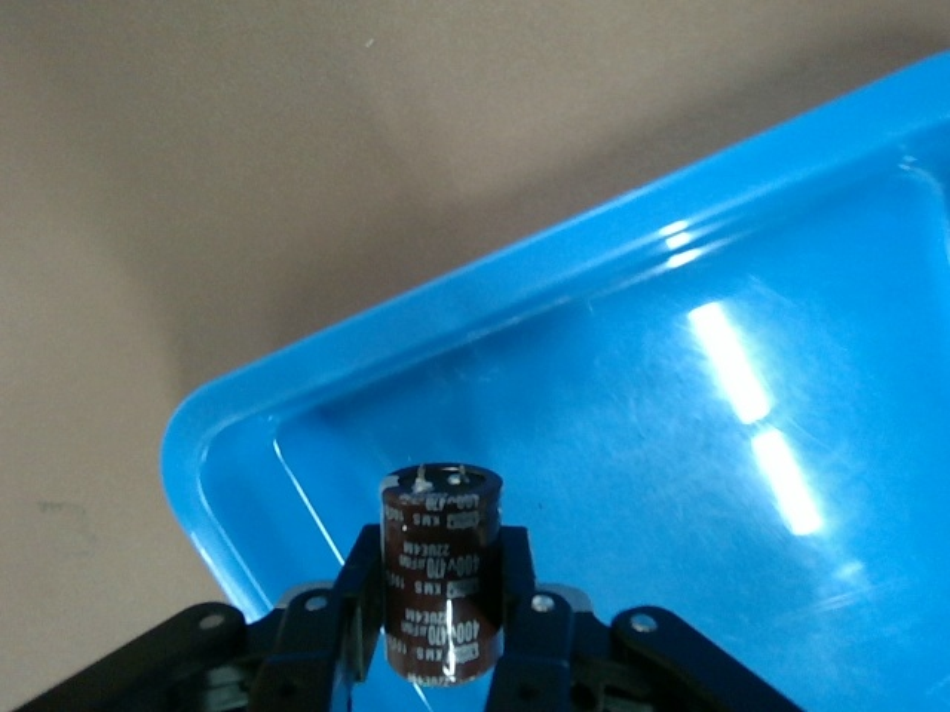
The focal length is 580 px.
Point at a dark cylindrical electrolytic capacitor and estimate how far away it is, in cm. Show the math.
Position in the image: (440, 508)
Edges: (385, 575), (499, 575)
Apparent span = 499 - 385 = 114 px
True span ≈ 2.7 cm
Depth = focal length · true span / apparent span = 580 · 2.7 / 114 = 13.7 cm
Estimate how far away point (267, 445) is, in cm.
19.1
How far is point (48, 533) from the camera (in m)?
0.23
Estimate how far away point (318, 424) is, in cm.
19.4
